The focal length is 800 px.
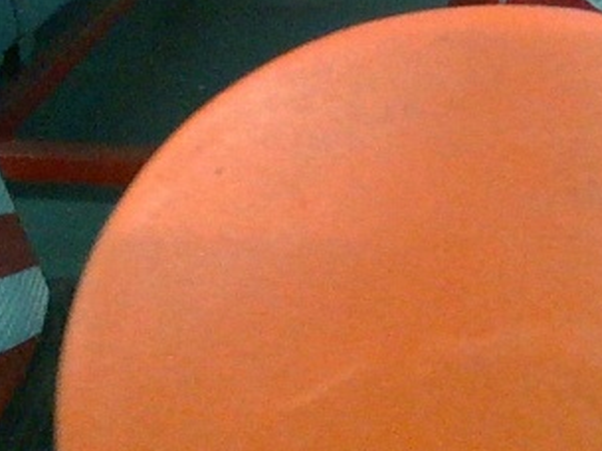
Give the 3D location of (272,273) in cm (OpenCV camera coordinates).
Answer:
(-0.3, 0.5, 8.3)

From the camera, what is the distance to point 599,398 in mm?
71

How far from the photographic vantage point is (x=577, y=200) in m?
0.083

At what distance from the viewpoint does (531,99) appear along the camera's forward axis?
0.091m

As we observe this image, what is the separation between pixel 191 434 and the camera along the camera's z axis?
0.246ft

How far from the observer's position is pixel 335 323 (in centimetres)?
7.9

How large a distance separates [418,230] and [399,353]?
14 mm

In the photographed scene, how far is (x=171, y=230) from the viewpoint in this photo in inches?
3.53

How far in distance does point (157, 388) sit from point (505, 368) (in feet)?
0.108

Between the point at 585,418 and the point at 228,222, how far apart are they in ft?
0.137

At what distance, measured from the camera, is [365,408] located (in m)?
0.073

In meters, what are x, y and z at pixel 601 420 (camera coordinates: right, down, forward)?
(0.027, 0.017, 0.070)

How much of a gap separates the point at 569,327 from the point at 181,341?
0.038m

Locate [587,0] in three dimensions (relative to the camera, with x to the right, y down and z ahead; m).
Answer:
(0.194, -0.153, 0.522)

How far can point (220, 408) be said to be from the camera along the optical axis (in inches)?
2.99

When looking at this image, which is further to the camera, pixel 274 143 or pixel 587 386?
pixel 274 143

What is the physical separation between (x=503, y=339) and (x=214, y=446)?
28 millimetres

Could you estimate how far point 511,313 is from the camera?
76mm

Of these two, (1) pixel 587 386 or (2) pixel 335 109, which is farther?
(2) pixel 335 109
